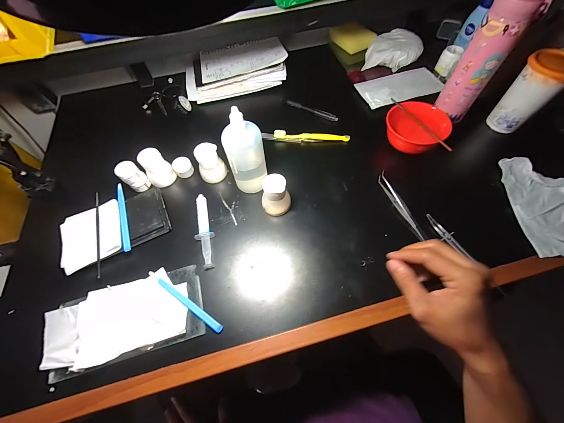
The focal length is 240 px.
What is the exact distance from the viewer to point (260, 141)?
37.0 centimetres

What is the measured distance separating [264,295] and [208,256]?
107 mm

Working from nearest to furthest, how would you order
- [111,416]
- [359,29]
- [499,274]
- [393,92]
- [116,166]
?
[499,274] → [116,166] → [393,92] → [359,29] → [111,416]

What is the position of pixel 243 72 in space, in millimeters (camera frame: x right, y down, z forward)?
(-91, -327, 559)

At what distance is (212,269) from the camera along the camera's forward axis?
376mm

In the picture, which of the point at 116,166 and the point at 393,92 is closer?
the point at 116,166

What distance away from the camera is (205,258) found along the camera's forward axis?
37.3 cm

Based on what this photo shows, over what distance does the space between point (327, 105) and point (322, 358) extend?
2.009 feet

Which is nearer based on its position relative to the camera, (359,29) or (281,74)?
(281,74)

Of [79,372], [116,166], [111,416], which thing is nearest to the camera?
[79,372]

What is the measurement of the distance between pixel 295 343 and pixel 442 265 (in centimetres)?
20.4

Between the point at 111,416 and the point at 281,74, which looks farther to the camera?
the point at 111,416

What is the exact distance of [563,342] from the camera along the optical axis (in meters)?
1.171

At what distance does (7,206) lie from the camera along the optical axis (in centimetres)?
61.1

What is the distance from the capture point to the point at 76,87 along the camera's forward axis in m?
0.597

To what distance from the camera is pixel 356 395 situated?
1.799ft

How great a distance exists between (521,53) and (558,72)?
9.9cm

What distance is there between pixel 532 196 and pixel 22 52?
0.818 metres

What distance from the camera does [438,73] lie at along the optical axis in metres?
0.578

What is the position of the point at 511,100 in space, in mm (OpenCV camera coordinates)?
(425, -205, 439)

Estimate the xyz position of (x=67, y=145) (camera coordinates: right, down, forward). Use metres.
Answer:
(-0.486, -0.150, 0.536)

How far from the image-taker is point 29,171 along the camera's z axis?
1.374ft

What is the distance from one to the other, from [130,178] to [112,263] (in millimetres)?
147
